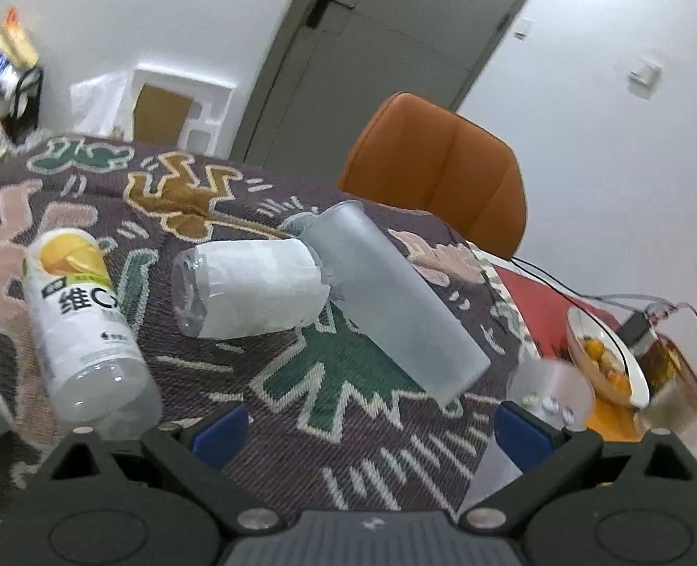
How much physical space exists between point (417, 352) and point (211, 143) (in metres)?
1.50

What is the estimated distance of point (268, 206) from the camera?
41.6 centimetres

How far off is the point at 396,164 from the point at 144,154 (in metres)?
0.48

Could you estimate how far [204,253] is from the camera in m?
0.24

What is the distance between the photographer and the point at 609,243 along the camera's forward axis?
85.8 centimetres

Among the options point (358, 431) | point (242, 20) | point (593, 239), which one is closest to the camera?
point (358, 431)

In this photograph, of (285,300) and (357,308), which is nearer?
(285,300)

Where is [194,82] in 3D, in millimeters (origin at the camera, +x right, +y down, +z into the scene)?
(-626, -811, 1333)

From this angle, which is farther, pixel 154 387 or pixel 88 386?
pixel 154 387

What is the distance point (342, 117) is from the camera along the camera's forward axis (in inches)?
62.58

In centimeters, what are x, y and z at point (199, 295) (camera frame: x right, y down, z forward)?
(-9.2, 0.6, 22.9)

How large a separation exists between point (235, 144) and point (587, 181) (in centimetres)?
136.7

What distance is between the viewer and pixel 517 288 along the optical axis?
0.59 metres

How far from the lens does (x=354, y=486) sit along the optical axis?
0.733 feet

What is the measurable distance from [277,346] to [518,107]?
4.585 feet

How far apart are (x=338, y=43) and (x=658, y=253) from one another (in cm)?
135.5

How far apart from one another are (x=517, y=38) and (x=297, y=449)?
1.75 m

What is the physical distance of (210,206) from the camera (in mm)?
374

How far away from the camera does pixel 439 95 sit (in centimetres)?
158.2

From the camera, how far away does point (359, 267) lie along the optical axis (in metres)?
0.31

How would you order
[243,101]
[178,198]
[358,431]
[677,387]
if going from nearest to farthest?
[358,431] < [178,198] < [677,387] < [243,101]

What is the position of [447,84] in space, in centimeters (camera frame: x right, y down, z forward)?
(42.8, -90.0, 154.7)

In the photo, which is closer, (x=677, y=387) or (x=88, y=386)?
(x=88, y=386)
